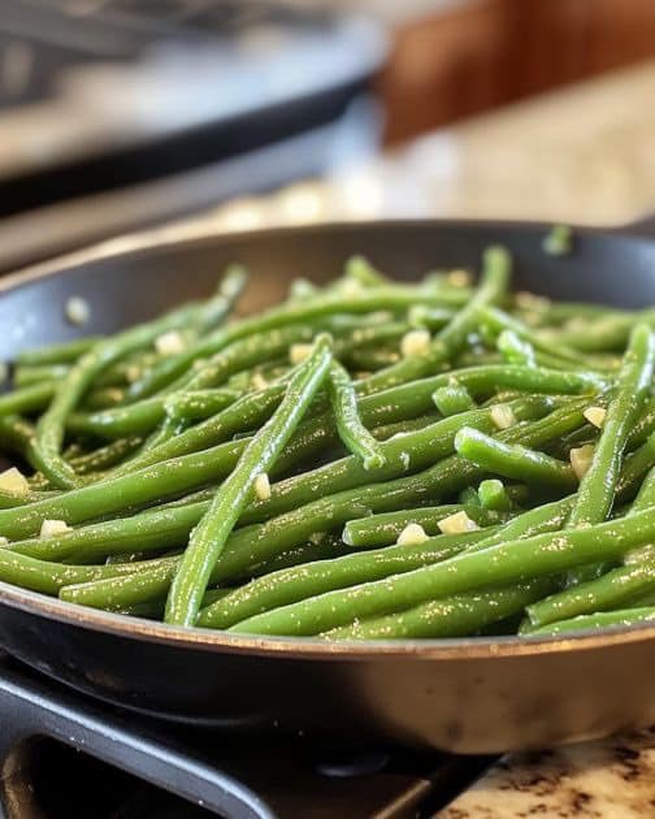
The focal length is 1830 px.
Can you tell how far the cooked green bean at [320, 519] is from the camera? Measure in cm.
42.9

